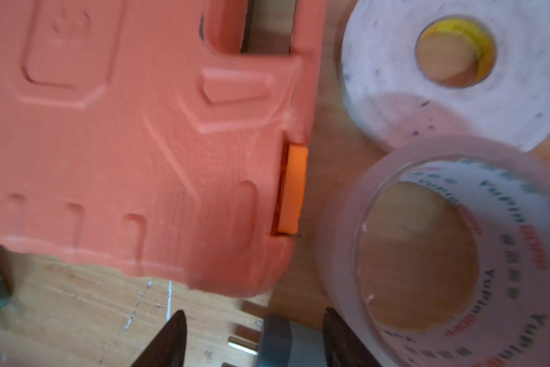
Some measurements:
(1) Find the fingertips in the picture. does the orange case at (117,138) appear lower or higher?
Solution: Higher
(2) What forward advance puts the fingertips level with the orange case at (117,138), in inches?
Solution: Roughly 1.0 inches
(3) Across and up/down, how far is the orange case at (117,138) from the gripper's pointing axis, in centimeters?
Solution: Left 5.6 centimeters, up 6.7 centimeters
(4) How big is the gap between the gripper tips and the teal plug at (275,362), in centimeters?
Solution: Roughly 2.4 centimeters
